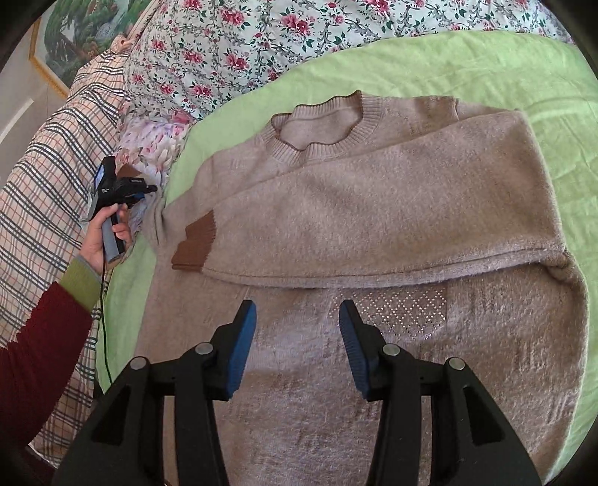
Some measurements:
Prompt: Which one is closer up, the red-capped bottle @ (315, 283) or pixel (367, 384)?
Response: Red-capped bottle not visible.

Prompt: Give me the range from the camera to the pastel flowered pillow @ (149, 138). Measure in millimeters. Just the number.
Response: 504

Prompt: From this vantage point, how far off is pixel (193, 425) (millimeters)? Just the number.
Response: 43

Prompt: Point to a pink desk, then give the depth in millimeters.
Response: No pink desk in view.

